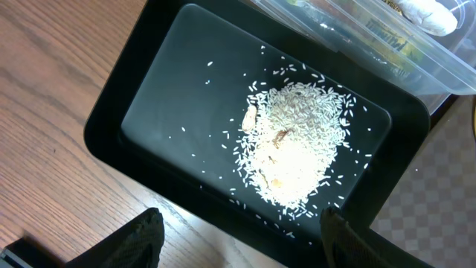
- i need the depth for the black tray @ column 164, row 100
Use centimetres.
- I'd say 25.5 cm.
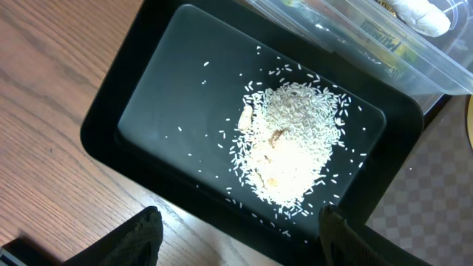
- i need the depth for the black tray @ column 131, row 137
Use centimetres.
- I'd say 25.9 cm.
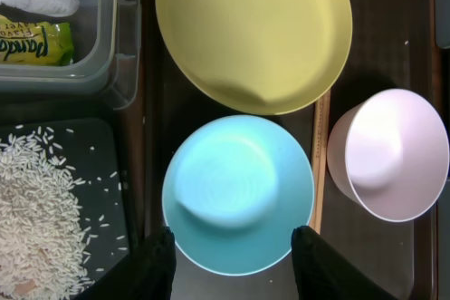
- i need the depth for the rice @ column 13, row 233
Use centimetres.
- I'd say 20.9 cm.
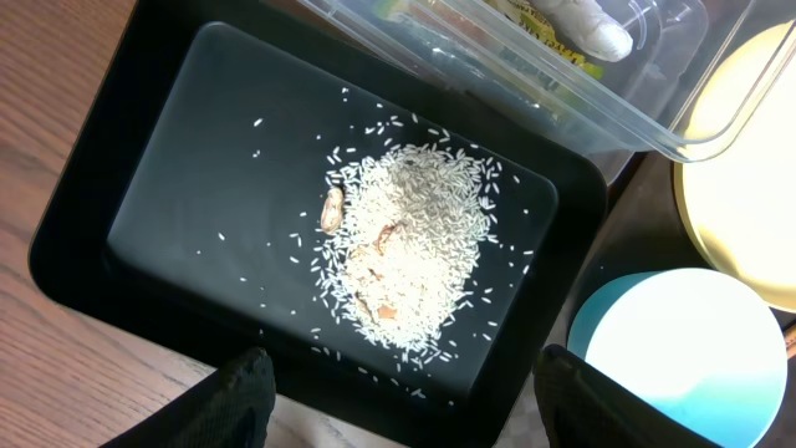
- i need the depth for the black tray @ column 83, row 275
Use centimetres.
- I'd say 23.1 cm.
